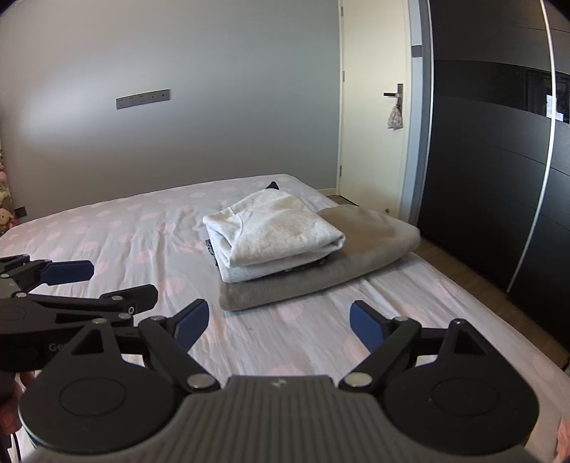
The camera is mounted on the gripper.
(1) From the point at (315, 39), how far is the point at (232, 96)? Answer in meters. Return JSON.
Solution: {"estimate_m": 0.91}
(2) From the point at (425, 77), how far is the point at (504, 202)? Answer in meters. Return JSON.
Solution: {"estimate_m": 0.90}
(3) From the point at (60, 275), how far is the point at (213, 120)? Answer in meters. Return JSON.
Solution: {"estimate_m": 1.99}
(4) the depth at the point at (232, 96)? Answer in meters. Return JSON.
Solution: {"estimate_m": 1.85}
(5) Is the point at (504, 202) nearer to the camera than the point at (213, 120), or the other way round? Return JSON.
Solution: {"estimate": "point at (504, 202)"}
(6) Is the point at (425, 77) or is the point at (60, 275) the farther one from the camera? Return JSON.
Solution: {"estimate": "point at (425, 77)"}
